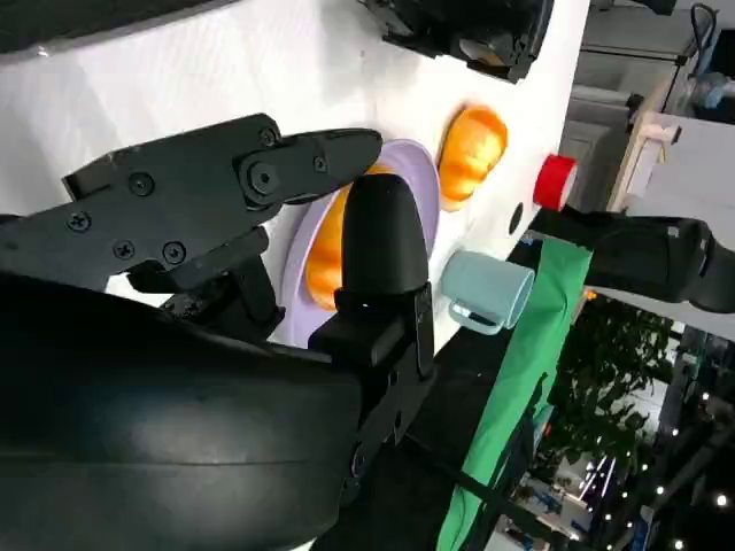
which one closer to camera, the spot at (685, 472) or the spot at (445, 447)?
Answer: The spot at (445, 447).
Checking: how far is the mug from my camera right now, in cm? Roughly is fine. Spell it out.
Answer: Fifty-two centimetres.
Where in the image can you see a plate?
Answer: (424, 172)
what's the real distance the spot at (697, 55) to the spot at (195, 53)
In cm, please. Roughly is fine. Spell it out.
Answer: Two hundred sixty-seven centimetres.
